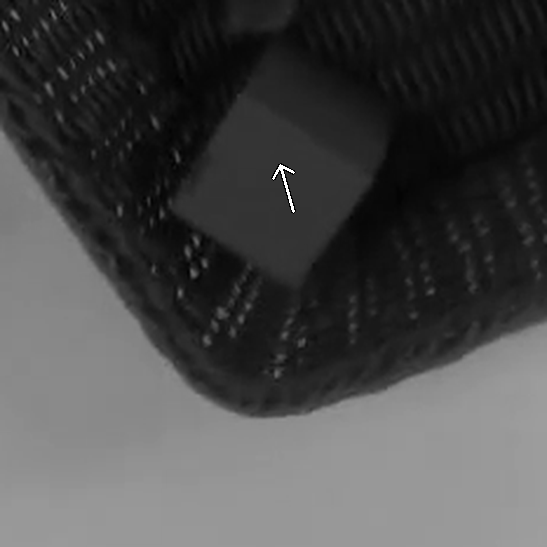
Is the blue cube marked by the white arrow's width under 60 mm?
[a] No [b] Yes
b
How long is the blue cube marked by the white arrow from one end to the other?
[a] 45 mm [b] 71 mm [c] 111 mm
b
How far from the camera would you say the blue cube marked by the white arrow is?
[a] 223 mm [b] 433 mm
b
